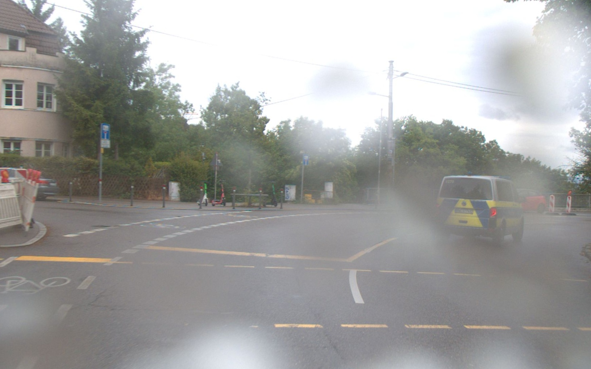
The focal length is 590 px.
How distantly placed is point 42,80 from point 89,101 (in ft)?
10.1

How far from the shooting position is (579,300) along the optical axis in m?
8.85

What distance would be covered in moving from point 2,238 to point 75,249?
6.37ft

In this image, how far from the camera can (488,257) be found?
14.2 m

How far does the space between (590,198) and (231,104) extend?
31.7 metres

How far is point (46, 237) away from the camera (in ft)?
42.3

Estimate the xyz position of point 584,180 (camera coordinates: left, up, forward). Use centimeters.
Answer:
(-2588, 30, 5277)

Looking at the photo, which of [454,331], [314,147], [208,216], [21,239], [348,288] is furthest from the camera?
[314,147]

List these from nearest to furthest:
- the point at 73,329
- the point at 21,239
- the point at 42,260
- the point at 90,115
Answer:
the point at 73,329, the point at 42,260, the point at 21,239, the point at 90,115

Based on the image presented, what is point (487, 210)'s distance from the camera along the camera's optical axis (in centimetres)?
1642

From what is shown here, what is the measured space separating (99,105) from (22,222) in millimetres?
19863

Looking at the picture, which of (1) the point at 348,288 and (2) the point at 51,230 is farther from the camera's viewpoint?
(2) the point at 51,230

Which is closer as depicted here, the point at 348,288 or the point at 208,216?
the point at 348,288

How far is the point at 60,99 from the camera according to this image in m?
32.6

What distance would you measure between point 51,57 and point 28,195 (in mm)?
21030

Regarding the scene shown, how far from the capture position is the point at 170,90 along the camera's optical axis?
5721cm

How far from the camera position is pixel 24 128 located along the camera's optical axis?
32373 millimetres

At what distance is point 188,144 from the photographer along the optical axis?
47616mm

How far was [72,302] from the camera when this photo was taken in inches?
277

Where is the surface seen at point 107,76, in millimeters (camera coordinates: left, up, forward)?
(10783, 5928, 33417)

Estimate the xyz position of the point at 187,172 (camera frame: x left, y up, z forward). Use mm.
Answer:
(6282, 664, 33847)

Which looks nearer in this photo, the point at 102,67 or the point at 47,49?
the point at 102,67

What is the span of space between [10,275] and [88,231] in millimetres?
5821
